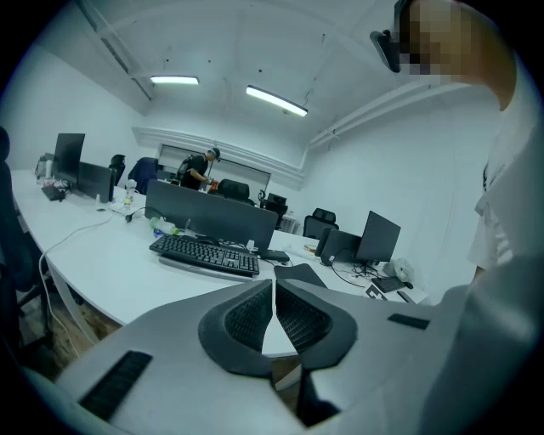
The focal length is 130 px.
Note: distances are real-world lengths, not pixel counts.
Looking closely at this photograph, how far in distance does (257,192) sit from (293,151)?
1.60m

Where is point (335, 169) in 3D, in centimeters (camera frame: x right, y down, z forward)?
(136.3, -104.6, 256.3)

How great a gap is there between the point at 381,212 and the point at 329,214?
0.73m

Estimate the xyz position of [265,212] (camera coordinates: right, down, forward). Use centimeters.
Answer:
(-4.4, -2.4, 73.9)

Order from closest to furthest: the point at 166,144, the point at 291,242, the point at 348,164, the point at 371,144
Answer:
the point at 291,242, the point at 371,144, the point at 348,164, the point at 166,144

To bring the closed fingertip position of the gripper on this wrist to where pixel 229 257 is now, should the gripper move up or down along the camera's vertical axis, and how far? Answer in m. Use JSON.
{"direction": "down", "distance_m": 0.117}

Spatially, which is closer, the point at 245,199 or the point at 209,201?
the point at 209,201

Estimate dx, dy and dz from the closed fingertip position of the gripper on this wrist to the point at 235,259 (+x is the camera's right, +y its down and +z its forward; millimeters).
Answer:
(-167, 125, 400)

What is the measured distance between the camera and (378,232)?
0.84 metres

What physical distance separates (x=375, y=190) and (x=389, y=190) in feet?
0.76

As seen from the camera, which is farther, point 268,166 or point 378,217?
point 268,166

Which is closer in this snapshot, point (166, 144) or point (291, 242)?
point (291, 242)

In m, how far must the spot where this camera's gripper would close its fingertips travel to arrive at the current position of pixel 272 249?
0.78

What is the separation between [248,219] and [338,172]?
2472 mm

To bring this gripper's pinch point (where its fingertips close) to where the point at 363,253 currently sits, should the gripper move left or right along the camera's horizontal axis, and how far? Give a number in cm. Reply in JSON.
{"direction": "right", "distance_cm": 66.4}

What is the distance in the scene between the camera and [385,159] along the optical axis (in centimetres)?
142.2

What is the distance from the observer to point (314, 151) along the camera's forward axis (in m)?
3.56

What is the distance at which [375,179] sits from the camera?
1574 mm

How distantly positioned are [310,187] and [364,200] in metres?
1.81

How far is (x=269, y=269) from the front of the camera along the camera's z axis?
59.9 centimetres

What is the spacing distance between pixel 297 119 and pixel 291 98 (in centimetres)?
66.4

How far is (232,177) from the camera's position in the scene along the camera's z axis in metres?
3.59

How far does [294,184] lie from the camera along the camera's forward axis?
3.88 m

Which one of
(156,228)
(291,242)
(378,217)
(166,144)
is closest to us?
(156,228)

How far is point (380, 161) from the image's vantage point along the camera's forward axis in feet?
4.96

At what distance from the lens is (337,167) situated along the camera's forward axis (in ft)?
8.14

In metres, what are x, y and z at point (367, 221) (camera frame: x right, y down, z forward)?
(0.664, 0.030, 0.785)
